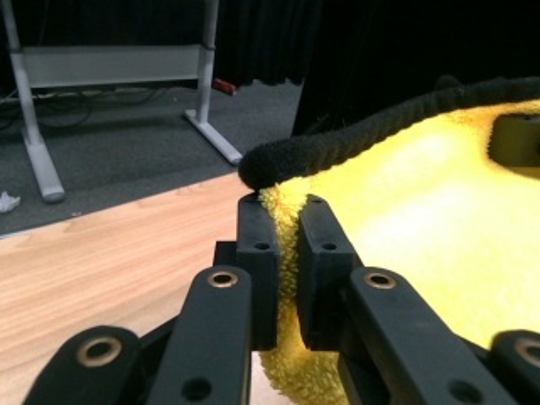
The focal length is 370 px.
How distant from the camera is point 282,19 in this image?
219.7cm

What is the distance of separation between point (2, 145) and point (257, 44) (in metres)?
1.472

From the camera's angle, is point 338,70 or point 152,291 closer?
point 152,291

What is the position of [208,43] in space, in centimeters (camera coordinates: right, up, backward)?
(-26.5, 68.3, -154.3)

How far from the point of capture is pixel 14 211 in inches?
44.05

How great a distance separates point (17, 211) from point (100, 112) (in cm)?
73.1

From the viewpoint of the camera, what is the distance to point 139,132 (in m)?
1.623

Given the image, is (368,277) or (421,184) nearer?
(368,277)

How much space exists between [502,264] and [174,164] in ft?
4.796

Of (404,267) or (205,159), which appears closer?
(404,267)

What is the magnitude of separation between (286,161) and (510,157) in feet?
0.399

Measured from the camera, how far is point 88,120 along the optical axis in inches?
63.52

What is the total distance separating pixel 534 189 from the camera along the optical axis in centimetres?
15.6

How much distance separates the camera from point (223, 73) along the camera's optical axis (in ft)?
7.054

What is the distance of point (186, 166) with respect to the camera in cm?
150.0

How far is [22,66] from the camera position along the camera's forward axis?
1194mm

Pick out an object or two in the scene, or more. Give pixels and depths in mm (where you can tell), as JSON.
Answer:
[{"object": "crumpled white scrap", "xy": [7, 201], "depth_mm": 1128}, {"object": "thick black rope-like hem", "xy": [358, 140]}]

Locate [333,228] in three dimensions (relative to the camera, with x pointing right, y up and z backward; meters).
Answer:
(0.015, -0.006, -0.086)
